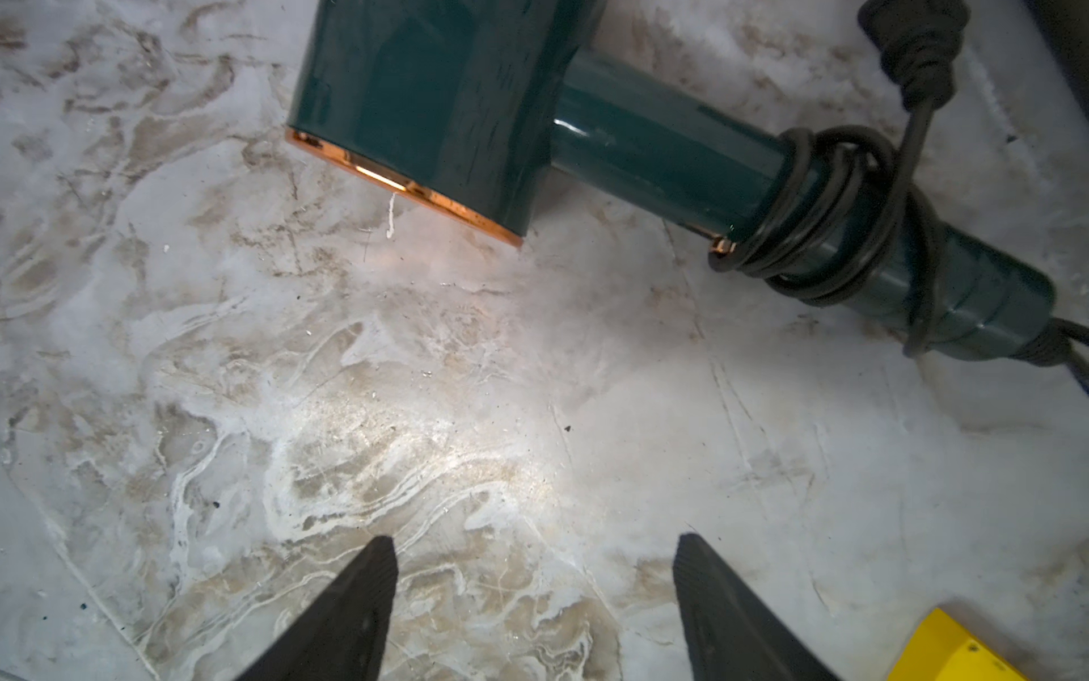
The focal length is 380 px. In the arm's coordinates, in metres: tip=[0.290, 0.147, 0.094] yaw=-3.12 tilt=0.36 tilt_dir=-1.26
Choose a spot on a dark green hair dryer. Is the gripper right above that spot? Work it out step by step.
Dark green hair dryer: at (451, 95)
Going straight down, the gripper lands at: (557, 435)
Gap right in the picture: about -0.023 m
Gap up in the picture: about 0.106 m
Picture right, in the arm's axes = (cos(yaw), sin(yaw)) = (cos(-3.12), sin(-3.12)) = (-1.000, -0.022)
Picture up, in the arm's axes = (-sin(yaw), cos(yaw)) = (0.022, -1.000)
Move = gap right * picture right + gap up * picture up = -0.023 * (-1.000, -0.022) + 0.106 * (0.022, -1.000) = (0.025, -0.105) m
Goal = tip + move = (0.290, 0.147) + (0.025, -0.105) = (0.315, 0.042) m
Length of the move = sqrt(0.025^2 + (-0.105)^2) = 0.108 m
Lined up (within 0.02 m)? 0.108 >= 0.02, so no
